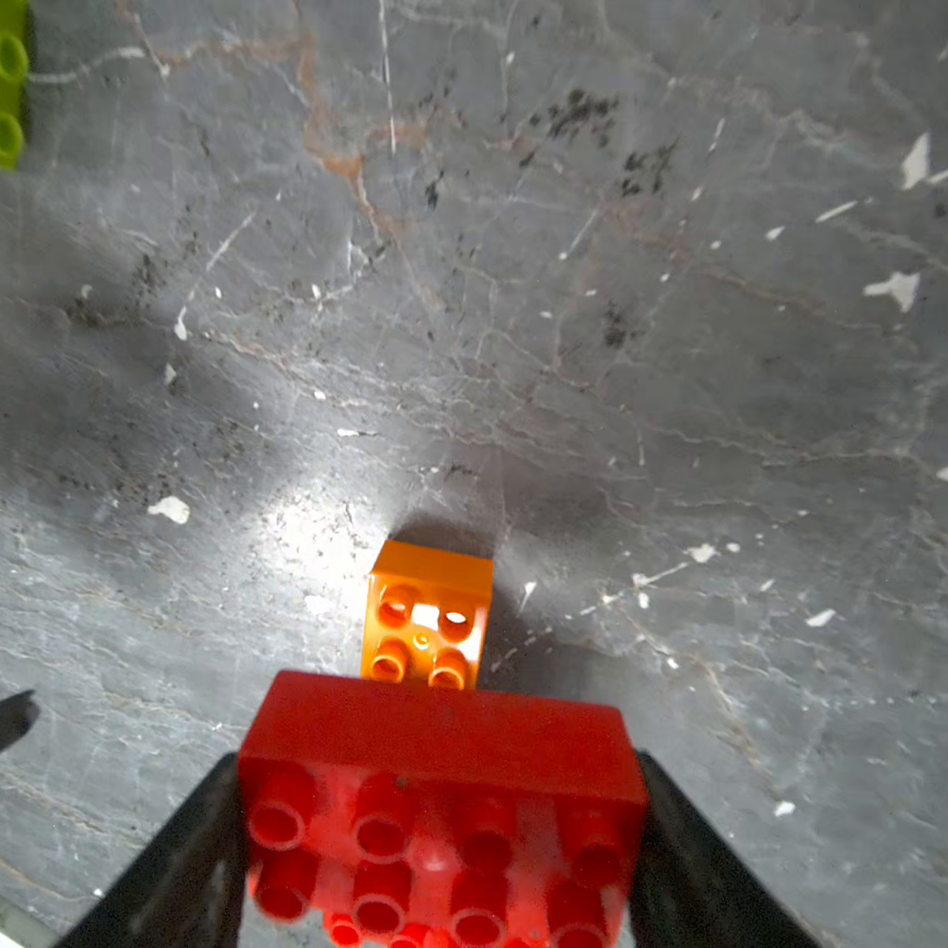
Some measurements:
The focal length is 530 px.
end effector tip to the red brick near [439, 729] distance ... 1.3 centimeters
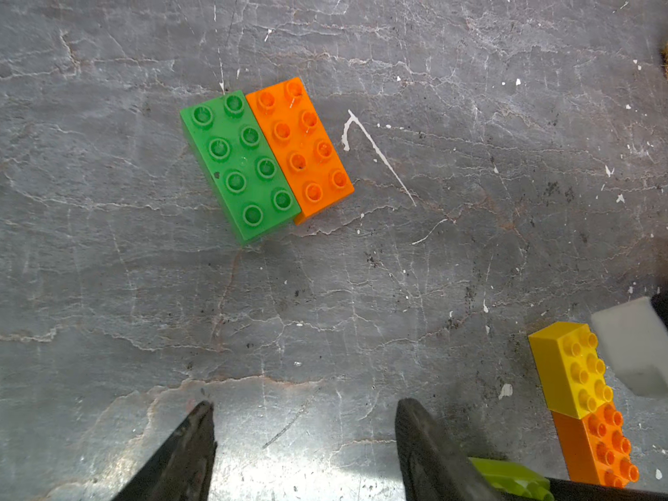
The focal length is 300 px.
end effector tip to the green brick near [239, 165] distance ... 10.5 centimeters
